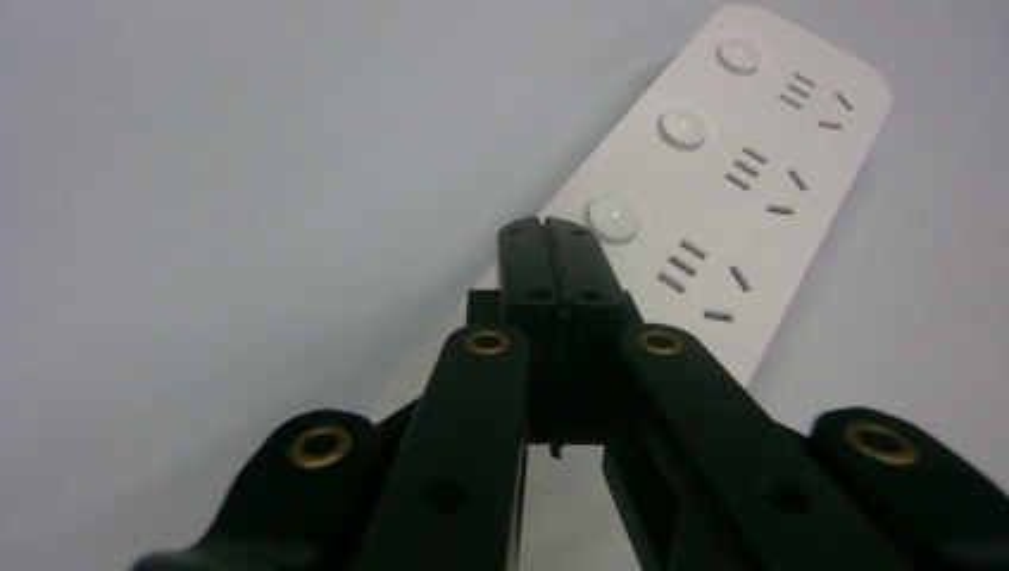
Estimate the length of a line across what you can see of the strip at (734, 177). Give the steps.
Actual size ~ 6.8 cm
Endpoints: (630, 109), (823, 236)
Apparent size = sqrt((823 - 630)**2 + (236 - 109)**2) = 231 px
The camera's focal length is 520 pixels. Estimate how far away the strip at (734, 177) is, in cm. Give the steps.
Depth = focal length * actual size / apparent size = 520 * 6.8 / 231 = 15.3 cm
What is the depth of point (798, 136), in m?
0.163
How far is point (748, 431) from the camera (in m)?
0.060
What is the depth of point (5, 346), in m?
0.143
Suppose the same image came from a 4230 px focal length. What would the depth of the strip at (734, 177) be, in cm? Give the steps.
Depth = focal length * actual size / apparent size = 4230 * 6.8 / 231 = 124.5 cm
